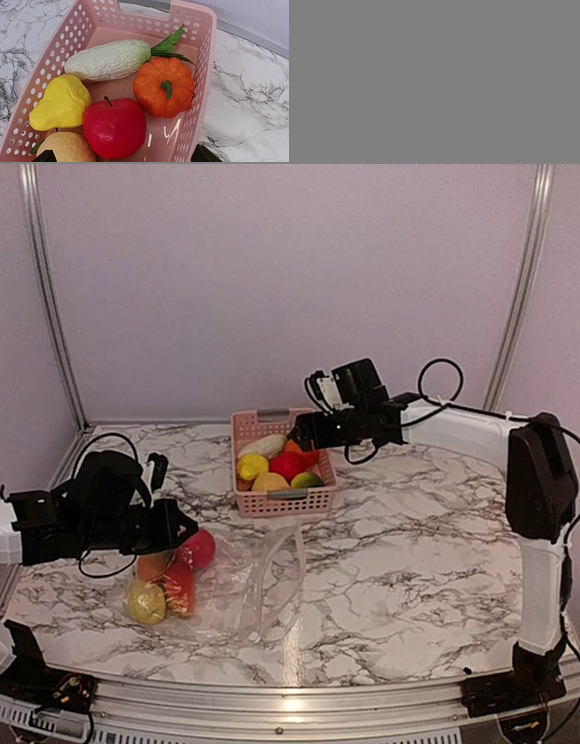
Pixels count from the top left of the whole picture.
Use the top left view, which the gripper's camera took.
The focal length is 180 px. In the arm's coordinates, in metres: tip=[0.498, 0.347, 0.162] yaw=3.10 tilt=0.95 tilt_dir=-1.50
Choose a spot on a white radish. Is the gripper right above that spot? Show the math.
White radish: at (109, 59)
Going straight down, the gripper lands at: (140, 156)
Error right in the image ≈ -0.032 m
Error up in the image ≈ 0.125 m
Image right, in the arm's axes = (cos(yaw), sin(yaw)) = (cos(3.10), sin(3.10)) = (-0.999, 0.042)
Image up, in the arm's axes = (-sin(yaw), cos(yaw)) = (-0.042, -0.999)
Move = error right × image right + error up × image up = -0.032 × (-0.999, 0.042) + 0.125 × (-0.042, -0.999) = (0.027, -0.126) m
New position = tip + move = (0.498, 0.347) + (0.027, -0.126) = (0.525, 0.221) m
Distance to move = √(0.027² + (-0.126)²) = 0.129 m
Lined up (within 0.02 m)? 0.129 ≥ 0.02, so no
